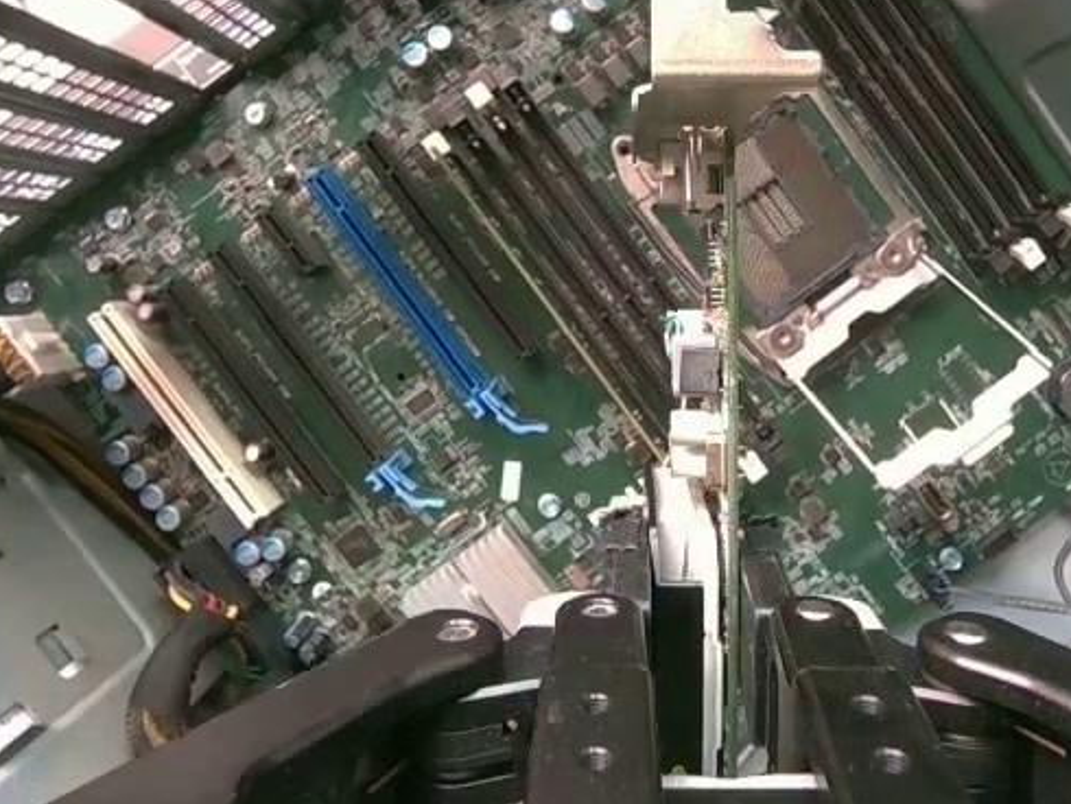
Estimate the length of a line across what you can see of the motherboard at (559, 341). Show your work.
Real size ≈ 30.5 cm
Edges: (243, 567), (976, 44)
Size in the image = √((976 − 243)² + (567 − 44)²) = 900 px
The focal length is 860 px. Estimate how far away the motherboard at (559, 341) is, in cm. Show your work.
Distance = focal length × real size / size in the image = 860 × 30.5 / 900 = 29.1 cm
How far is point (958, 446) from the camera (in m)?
0.245
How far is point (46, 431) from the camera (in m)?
0.267
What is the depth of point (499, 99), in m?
0.283
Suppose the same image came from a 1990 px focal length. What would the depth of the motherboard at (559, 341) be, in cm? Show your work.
Distance = focal length × real size / size in the image = 1990 × 30.5 / 900 = 67.4 cm
